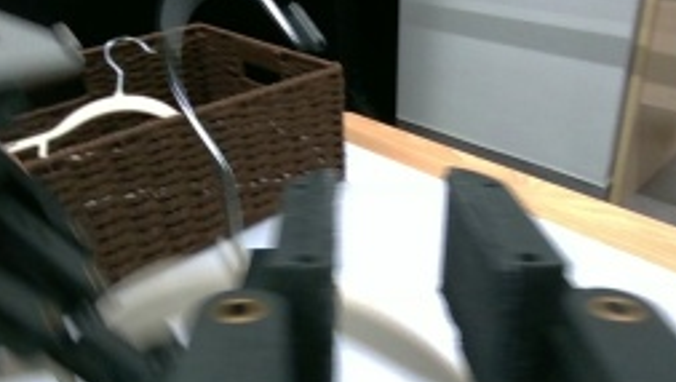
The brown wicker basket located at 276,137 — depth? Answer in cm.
roughly 51.0 cm

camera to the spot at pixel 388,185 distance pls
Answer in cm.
roughly 57.5 cm

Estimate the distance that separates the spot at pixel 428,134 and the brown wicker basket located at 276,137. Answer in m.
roughly 1.457 m

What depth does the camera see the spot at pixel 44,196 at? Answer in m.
roughly 0.222 m

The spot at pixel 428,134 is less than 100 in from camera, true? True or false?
true

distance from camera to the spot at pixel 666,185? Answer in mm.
roughly 1687 mm

